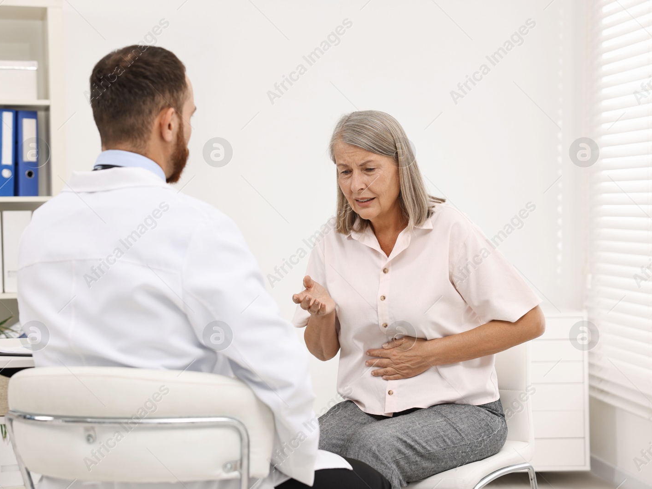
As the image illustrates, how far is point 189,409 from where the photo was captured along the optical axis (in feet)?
3.40

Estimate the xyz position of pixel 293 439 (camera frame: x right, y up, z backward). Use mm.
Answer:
(-61, -357, -1166)

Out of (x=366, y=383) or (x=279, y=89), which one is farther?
(x=279, y=89)

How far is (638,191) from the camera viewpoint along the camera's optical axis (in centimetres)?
296

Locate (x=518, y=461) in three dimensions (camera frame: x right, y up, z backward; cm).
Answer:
(53, -60, -177)

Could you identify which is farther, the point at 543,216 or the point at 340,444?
the point at 543,216

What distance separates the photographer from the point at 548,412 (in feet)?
10.1

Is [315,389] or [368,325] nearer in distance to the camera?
[368,325]

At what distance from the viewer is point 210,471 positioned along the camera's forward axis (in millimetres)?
1072

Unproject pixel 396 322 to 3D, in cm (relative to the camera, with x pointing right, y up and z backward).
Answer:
(20, -23, -184)

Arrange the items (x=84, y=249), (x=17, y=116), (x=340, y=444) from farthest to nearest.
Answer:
1. (x=17, y=116)
2. (x=340, y=444)
3. (x=84, y=249)

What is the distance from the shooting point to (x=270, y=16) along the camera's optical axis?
319 centimetres

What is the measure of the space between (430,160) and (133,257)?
249 cm

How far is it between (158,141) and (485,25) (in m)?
2.63

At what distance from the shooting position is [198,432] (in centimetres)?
105

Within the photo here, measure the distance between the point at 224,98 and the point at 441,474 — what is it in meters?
2.16

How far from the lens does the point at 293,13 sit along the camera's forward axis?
3.21m

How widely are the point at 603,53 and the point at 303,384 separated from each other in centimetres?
281

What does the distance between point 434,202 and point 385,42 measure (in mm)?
1613

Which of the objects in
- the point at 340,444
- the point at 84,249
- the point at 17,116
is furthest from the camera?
the point at 17,116

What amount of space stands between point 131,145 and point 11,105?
181 centimetres

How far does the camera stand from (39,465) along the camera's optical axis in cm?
111

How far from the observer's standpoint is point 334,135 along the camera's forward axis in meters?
1.96
